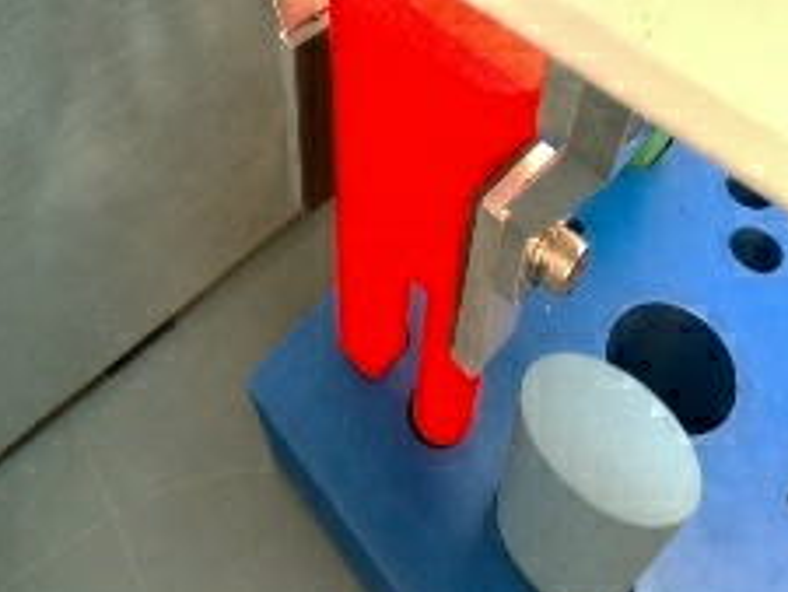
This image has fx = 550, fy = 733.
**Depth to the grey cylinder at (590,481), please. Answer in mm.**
Maybe 123mm.

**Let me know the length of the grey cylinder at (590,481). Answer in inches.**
It measures roughly 2.1in.

